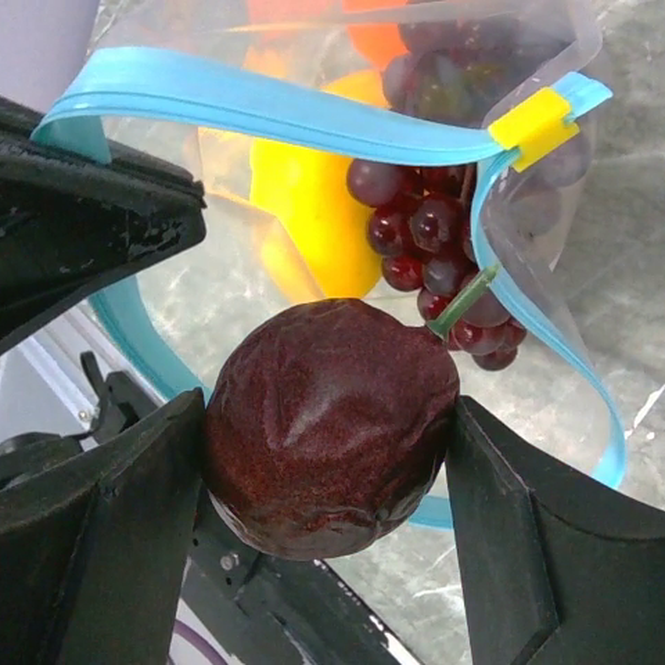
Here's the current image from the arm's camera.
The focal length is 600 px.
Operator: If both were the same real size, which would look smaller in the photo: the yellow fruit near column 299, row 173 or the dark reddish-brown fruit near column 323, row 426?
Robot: the yellow fruit
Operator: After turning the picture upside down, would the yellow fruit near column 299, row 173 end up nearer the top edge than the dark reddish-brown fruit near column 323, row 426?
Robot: no
